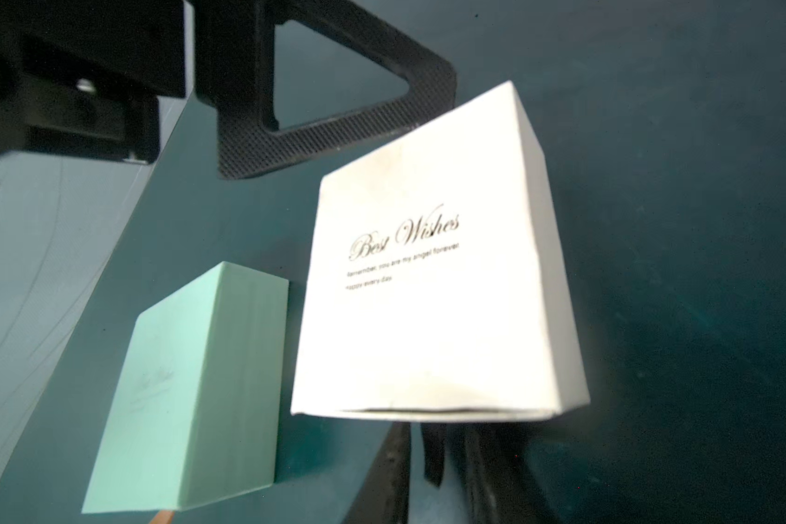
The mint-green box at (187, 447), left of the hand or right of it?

With respect to the fingers, the mint-green box at (187, 447) is located on the left.

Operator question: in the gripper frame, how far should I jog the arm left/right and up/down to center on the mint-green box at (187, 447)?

The alignment correction needed for the mint-green box at (187, 447) in the gripper's own frame is 0.095 m left and 0.029 m down.

